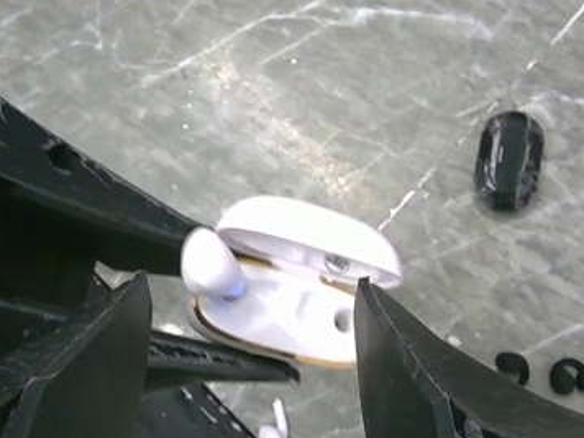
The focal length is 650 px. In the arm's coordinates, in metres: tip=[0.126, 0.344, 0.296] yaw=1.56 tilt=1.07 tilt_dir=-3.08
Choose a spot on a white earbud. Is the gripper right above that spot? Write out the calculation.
White earbud: pixel (210, 269)
Going straight down, the gripper lands at: (264, 304)
Error right in the picture ≈ -0.011 m
Error up in the picture ≈ 0.008 m
Picture right, in the arm's axes = (cos(yaw), sin(yaw)) = (cos(1.56), sin(1.56)) = (0.011, 1.000)
Picture up, in the arm's axes = (-sin(yaw), cos(yaw)) = (-1.000, 0.011)
Move = error right × picture right + error up × picture up = -0.011 × (0.011, 1.000) + 0.008 × (-1.000, 0.011) = (-0.008, -0.011) m
Target = tip + move = (0.126, 0.344) + (-0.008, -0.011) = (0.118, 0.333) m
Length of the move = √((-0.008)² + (-0.011)²) = 0.014 m
Lined up (within 0.02 m)? 0.014 < 0.02, so yes
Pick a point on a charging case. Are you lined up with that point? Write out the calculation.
Charging case: pixel (304, 255)
Going straight down, the gripper lands at: (264, 304)
Error right in the picture ≈ 0.011 m
Error up in the picture ≈ 0.013 m
Picture right, in the arm's axes = (cos(yaw), sin(yaw)) = (cos(1.56), sin(1.56)) = (0.011, 1.000)
Picture up, in the arm's axes = (-sin(yaw), cos(yaw)) = (-1.000, 0.011)
Move = error right × picture right + error up × picture up = 0.011 × (0.011, 1.000) + 0.013 × (-1.000, 0.011) = (-0.013, 0.011) m
Target = tip + move = (0.126, 0.344) + (-0.013, 0.011) = (0.113, 0.355) m
Length of the move = √((-0.013)² + 0.011²) = 0.017 m
Lined up (within 0.02 m)? 0.017 < 0.02, so yes
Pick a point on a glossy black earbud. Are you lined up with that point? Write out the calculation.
Glossy black earbud: pixel (563, 381)
Going straight down, the gripper lands at: (264, 304)
Error right in the picture ≈ 0.147 m
Error up in the picture ≈ -0.032 m
Picture right, in the arm's axes = (cos(yaw), sin(yaw)) = (cos(1.56), sin(1.56)) = (0.011, 1.000)
Picture up, in the arm's axes = (-sin(yaw), cos(yaw)) = (-1.000, 0.011)
Move = error right × picture right + error up × picture up = 0.147 × (0.011, 1.000) + (-0.032) × (-1.000, 0.011) = (0.034, 0.147) m
Target = tip + move = (0.126, 0.344) + (0.034, 0.147) = (0.160, 0.491) m
Length of the move = √(0.034² + 0.147²) = 0.151 m
Lined up (within 0.02 m)? 0.151 ≥ 0.02, so no
